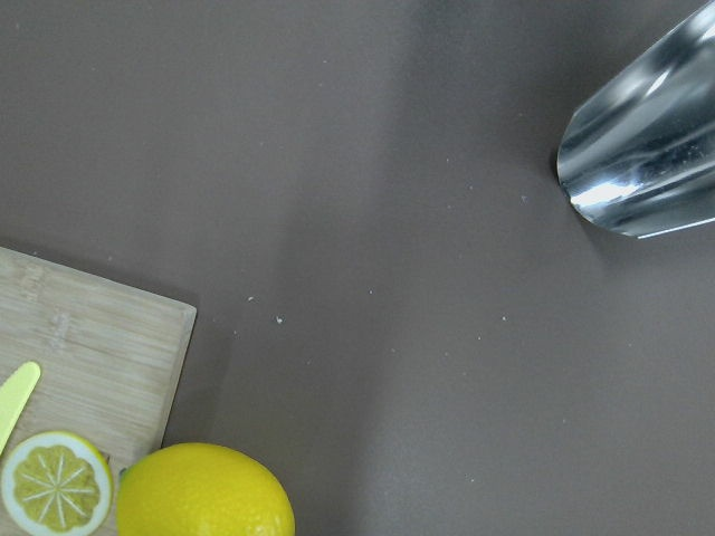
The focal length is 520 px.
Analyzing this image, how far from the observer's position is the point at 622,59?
10.49 inches

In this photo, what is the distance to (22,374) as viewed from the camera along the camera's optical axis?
0.896ft

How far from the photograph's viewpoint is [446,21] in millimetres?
272

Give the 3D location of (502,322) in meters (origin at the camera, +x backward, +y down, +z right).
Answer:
(-0.274, 0.030, 0.076)

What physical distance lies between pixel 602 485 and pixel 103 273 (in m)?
0.294

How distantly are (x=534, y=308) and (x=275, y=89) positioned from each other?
182mm

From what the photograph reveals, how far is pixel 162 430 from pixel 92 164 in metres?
0.152

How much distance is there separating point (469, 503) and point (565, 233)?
0.499ft

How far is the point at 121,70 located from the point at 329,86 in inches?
4.59

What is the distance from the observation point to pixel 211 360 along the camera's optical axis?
0.285 meters

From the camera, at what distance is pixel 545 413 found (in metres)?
0.273

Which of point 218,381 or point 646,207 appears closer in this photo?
point 646,207

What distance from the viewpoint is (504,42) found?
27.0 cm

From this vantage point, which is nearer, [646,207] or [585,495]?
[646,207]

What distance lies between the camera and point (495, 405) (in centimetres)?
27.5

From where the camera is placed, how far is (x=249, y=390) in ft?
0.932

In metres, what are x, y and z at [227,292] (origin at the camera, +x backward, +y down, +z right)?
(-0.284, 0.014, -0.072)

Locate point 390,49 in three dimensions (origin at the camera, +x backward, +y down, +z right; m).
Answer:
(-0.275, -0.115, 0.017)

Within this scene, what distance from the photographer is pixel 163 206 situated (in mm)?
286

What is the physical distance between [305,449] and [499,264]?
0.145 meters
